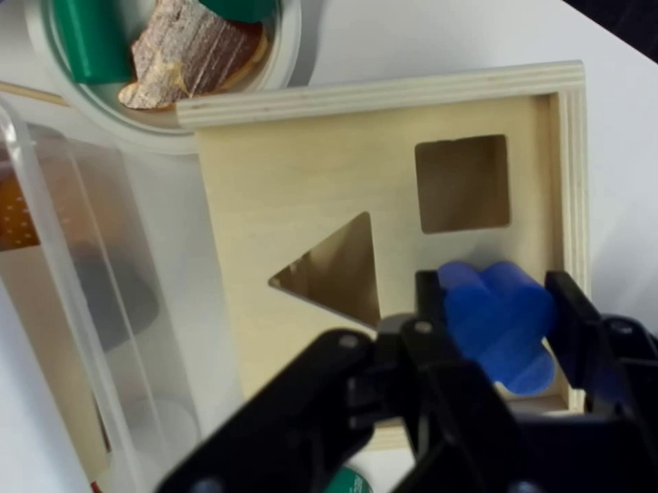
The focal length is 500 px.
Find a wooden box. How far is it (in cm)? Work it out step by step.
Pixel: (378, 180)
Edge pixels: (217, 249), (585, 161)
Apparent size = sqrt((585 - 217)^2 + (249 - 161)^2) = 378 px
Actual size ≈ 13.8 cm
Depth = focal length * actual size / apparent size = 500 * 13.8 / 378 = 18.3 cm
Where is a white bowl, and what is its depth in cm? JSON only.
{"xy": [150, 131], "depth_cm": 29.6}
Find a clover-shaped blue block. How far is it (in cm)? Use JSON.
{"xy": [500, 313], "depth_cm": 15.7}
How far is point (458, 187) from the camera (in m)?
0.189
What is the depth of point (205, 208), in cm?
31.6
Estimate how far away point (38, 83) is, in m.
0.300
